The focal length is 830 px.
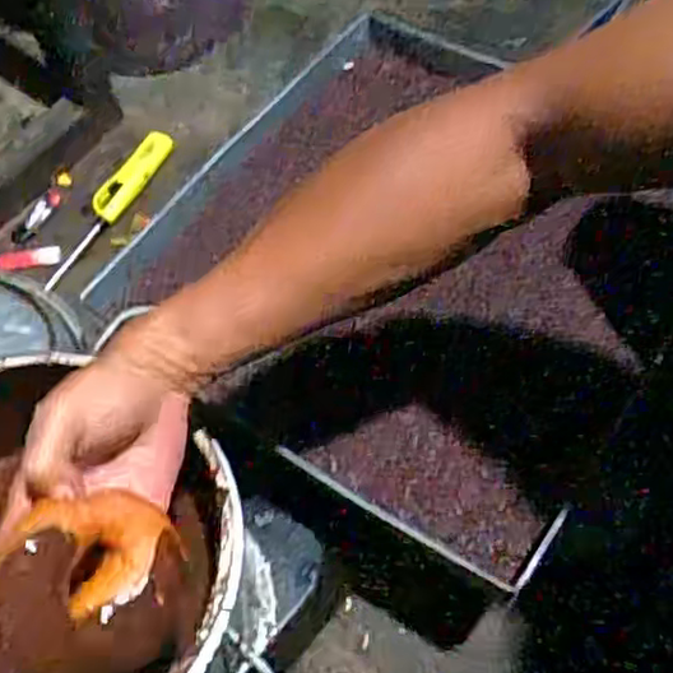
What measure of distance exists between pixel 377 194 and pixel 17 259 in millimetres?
702

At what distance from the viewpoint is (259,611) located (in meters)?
0.690

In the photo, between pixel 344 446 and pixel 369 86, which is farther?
pixel 369 86

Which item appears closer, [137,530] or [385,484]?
[137,530]

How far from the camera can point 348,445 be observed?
26.70 inches

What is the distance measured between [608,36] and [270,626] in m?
0.518

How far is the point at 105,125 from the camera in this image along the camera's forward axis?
110.5 centimetres

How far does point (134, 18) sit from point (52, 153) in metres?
0.208

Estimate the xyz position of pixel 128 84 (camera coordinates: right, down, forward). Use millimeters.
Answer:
(-282, -340, 1119)

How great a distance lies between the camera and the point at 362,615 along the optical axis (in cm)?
78.3

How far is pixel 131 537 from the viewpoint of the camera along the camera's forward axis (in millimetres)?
397

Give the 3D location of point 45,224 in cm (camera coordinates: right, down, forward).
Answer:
(-36.3, -13.9, 103.1)

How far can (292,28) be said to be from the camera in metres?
1.179

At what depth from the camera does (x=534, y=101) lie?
394mm

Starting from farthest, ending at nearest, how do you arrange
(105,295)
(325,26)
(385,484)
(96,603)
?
1. (325,26)
2. (105,295)
3. (385,484)
4. (96,603)

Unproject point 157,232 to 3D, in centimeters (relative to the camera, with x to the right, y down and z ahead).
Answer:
(-16.5, -9.6, 76.4)

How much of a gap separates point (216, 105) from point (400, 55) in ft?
1.213

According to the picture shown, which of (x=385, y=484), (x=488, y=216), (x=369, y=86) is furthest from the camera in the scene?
(x=369, y=86)

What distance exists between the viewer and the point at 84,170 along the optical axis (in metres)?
1.078

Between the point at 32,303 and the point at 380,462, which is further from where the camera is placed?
the point at 32,303

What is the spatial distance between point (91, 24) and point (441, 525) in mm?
799

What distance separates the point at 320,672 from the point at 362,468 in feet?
0.735

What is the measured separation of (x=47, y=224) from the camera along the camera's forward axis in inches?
40.59
